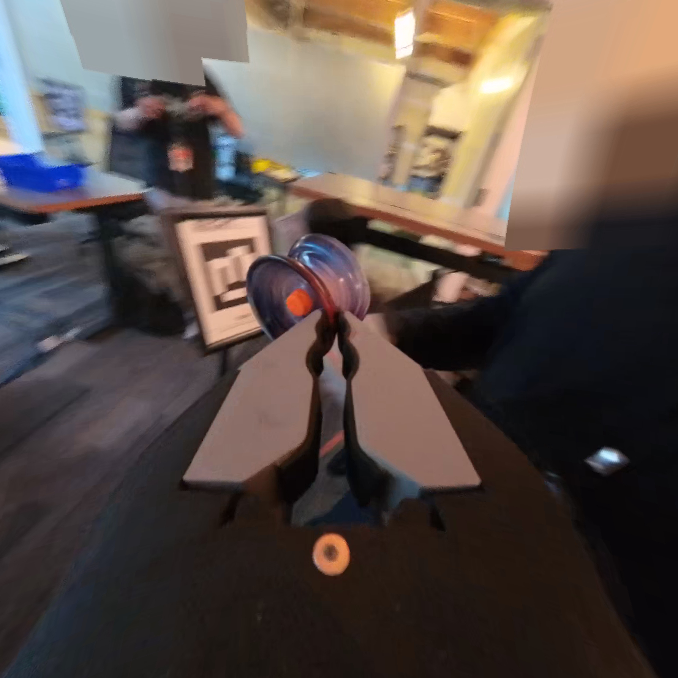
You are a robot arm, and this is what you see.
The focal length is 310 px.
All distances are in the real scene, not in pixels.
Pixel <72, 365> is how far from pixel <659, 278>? 211.7 centimeters
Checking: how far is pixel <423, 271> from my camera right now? 390.0 centimeters
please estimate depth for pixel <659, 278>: 23.4 centimeters
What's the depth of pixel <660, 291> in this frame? 23.1 centimeters
